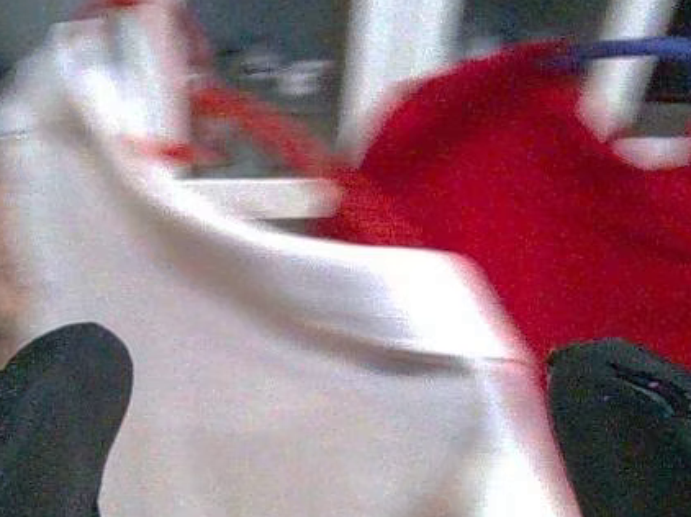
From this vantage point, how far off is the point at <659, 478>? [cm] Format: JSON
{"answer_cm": 7.6}
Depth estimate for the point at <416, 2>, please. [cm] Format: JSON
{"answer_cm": 91.3}
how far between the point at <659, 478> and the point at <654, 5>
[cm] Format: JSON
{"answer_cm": 103.7}
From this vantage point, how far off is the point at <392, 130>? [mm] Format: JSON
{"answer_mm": 376}
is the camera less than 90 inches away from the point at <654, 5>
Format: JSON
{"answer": true}
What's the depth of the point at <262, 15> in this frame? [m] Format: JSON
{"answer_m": 0.920}
